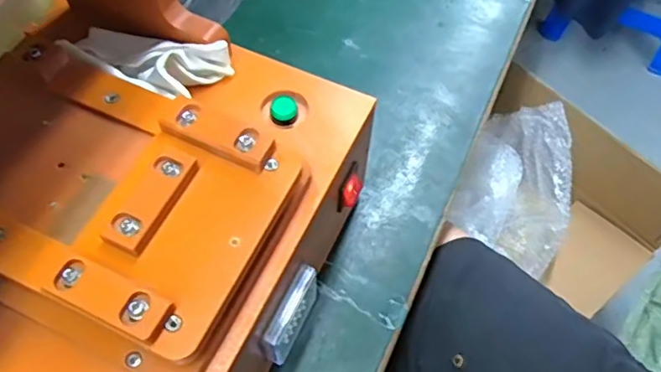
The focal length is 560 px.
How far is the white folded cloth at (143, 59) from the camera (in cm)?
34.4
